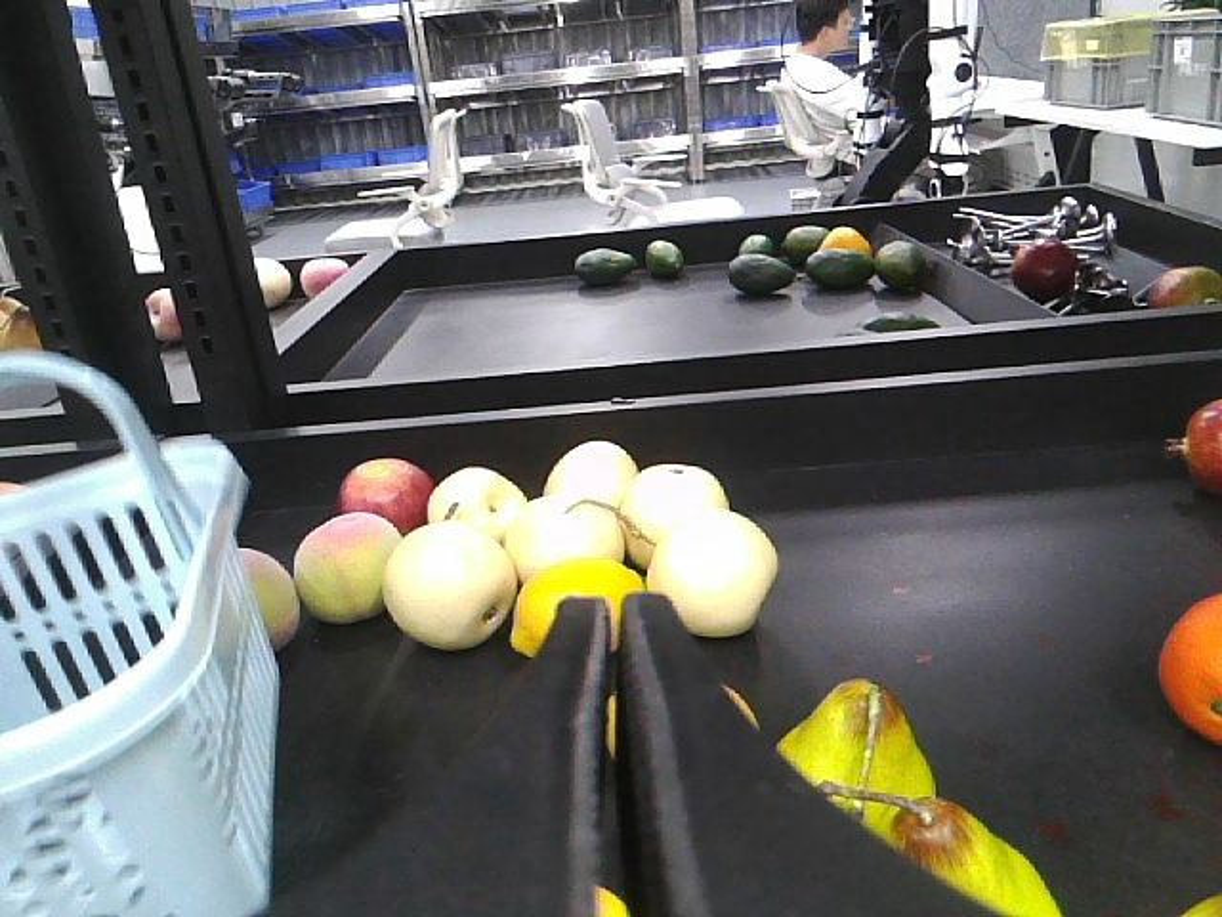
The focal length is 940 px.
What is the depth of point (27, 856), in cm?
30.5
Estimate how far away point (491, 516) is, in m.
0.691
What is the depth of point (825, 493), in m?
0.788
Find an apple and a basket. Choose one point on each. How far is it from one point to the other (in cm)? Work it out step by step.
Apple: pixel (451, 581), depth ~ 59.9 cm
Basket: pixel (138, 587), depth ~ 52.8 cm
Difference across the image ~ 16.1 cm
Depth difference = 59.9 - 52.8 = 7.1 cm
Straight-line distance = sqrt(difference across the image**2 + depth difference**2) = sqrt(16.1**2 + 7.1**2) = 17.6 cm
